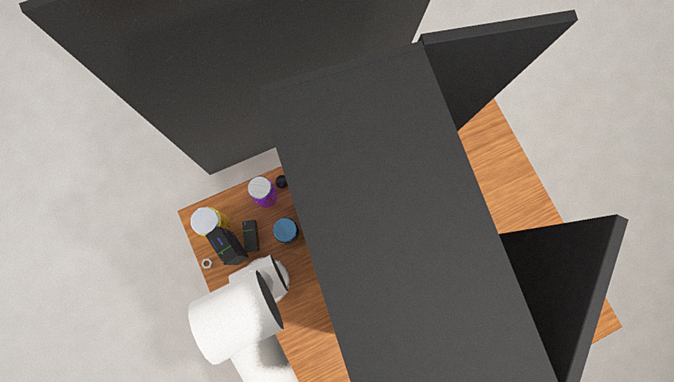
**I need to know which of point [234, 238] and point [257, 126] is farther from the camera.**
I'd go with point [257, 126].

**Tell me the distance from the viewpoint to point [227, 226].**
I'd say 105.1 cm.

**Based on this photo, what's the distance between the box at [250, 235] and point [28, 212]?**
I'd say 156.5 cm.

**How far is the jar at [285, 231] from where the picture was taken?**
Somewhere near 99.8 cm.

**How far is the jar at [285, 231] located from point [212, 183]?**
Just about 114.3 cm.

**The box at [250, 235] is how far from the camera?**
105.5 cm or so.

**Work out how far point [300, 329] is from the camera's viewpoint.**
Approximately 105.6 cm.

**how far away is point [28, 212] from the camera in this shot**
192.8 cm, roughly.

